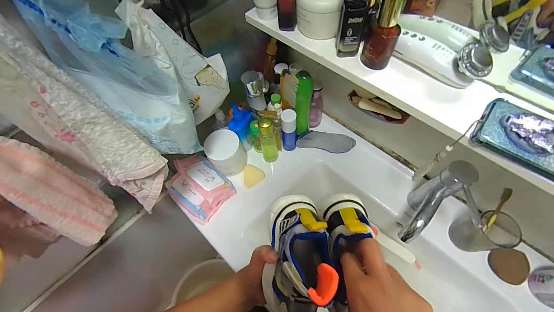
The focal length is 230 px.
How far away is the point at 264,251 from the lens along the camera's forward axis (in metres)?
0.33

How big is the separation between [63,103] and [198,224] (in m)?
0.39

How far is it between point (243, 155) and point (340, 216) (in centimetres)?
38.0

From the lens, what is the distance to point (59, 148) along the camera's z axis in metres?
0.36

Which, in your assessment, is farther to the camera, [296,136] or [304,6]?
[296,136]

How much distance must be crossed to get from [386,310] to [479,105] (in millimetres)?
291

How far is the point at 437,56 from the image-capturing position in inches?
12.99

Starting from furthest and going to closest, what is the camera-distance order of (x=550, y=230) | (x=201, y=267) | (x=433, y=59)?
(x=201, y=267) > (x=550, y=230) > (x=433, y=59)

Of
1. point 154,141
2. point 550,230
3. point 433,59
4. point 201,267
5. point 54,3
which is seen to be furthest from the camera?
point 201,267

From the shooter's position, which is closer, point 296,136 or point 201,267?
point 296,136

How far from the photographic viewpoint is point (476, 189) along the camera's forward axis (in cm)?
49.9

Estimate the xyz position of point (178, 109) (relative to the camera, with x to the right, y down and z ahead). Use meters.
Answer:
(-0.155, -0.074, 0.369)

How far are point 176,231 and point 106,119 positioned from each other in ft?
2.16

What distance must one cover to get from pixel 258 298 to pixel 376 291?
8.85 inches

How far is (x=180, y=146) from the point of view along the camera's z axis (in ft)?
1.43

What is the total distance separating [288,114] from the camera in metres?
0.56

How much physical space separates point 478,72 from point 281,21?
0.984 ft

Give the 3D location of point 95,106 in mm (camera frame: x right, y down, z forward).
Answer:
(-242, -66, 312)

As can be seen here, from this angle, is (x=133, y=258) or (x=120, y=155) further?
(x=133, y=258)

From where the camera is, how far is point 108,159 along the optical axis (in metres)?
0.33

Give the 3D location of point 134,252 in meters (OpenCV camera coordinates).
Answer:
(-0.453, 0.306, 0.744)

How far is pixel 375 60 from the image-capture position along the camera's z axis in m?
0.35

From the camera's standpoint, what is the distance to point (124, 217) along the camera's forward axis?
1.962 feet
